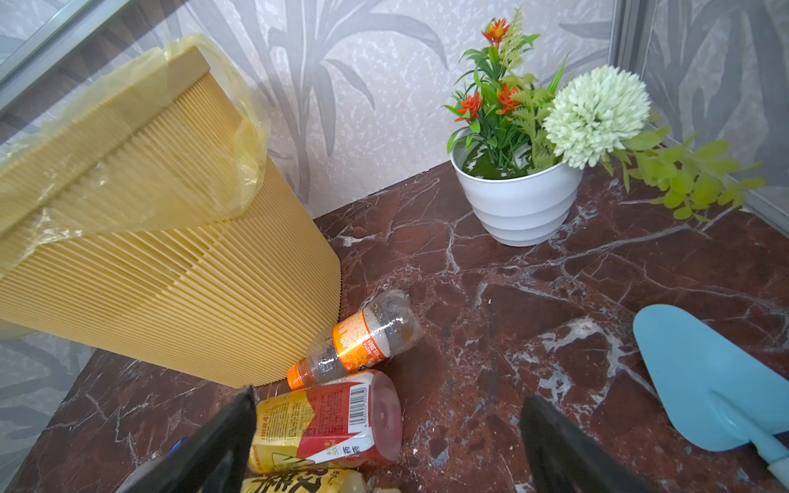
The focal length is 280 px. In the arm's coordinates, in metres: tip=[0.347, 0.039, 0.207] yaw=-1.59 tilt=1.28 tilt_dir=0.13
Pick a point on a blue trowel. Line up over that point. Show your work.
Blue trowel: at (711, 408)
Spot straight below the gripper: (485, 482)
Gap right in the image: about 0.163 m
Gap up in the image: about 0.030 m
Image right, in the arm's axes = (cos(yaw), sin(yaw)) = (cos(-1.59), sin(-1.59)) = (-0.019, -1.000)
Image up, in the arm's axes = (-sin(yaw), cos(yaw)) = (1.000, -0.019)
Move = gap right * image right + gap up * image up = 0.163 * (-0.019, -1.000) + 0.030 * (1.000, -0.019) = (0.027, -0.164) m
Target = tip + move = (0.347, 0.039) + (0.027, -0.164) = (0.374, -0.125) m
Length of the move = sqrt(0.027^2 + (-0.164)^2) = 0.166 m
Lined up already (within 0.02 m)? 0.166 >= 0.02, so no
